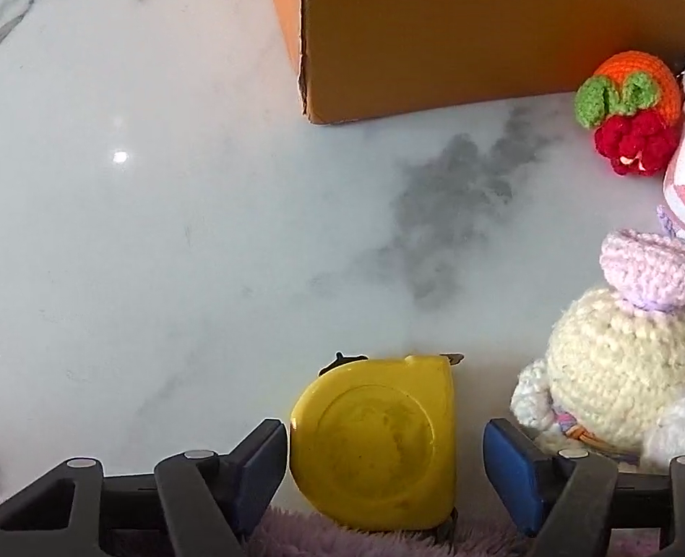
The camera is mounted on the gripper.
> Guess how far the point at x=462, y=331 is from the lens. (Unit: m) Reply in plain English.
It's 0.182 m away.
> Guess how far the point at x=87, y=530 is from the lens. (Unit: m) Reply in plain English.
It's 0.069 m away.
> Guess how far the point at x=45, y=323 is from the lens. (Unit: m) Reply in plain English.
It's 0.182 m away.
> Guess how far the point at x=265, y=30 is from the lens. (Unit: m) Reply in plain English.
It's 0.236 m away.
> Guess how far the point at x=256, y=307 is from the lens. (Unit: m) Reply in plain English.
It's 0.185 m away.
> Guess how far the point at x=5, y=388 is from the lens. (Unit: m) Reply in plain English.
It's 0.172 m away.
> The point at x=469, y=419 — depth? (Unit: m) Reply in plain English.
It's about 0.171 m away.
